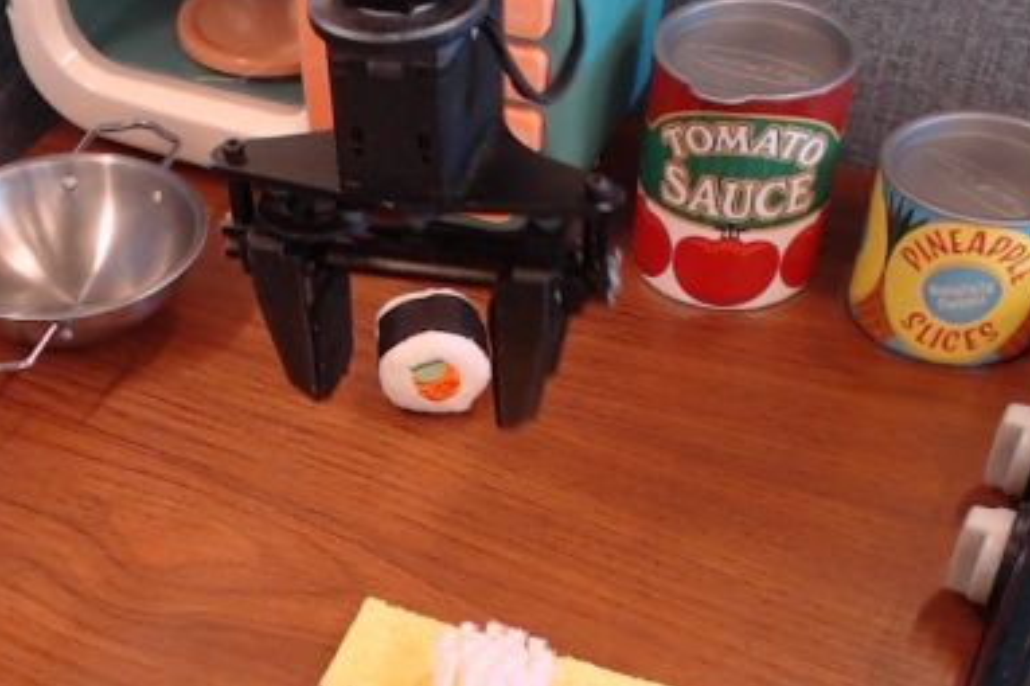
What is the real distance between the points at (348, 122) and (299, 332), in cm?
6.2
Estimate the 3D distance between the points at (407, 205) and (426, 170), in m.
0.010
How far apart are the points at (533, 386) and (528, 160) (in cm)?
5.4
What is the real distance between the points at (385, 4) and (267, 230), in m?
0.071
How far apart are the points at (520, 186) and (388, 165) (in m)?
0.031
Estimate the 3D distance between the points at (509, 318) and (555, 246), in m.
0.020
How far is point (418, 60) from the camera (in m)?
0.358
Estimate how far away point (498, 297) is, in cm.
39.0
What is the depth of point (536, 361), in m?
0.399
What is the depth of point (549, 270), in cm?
38.3
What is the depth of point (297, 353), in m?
0.425
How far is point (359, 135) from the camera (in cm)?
37.7
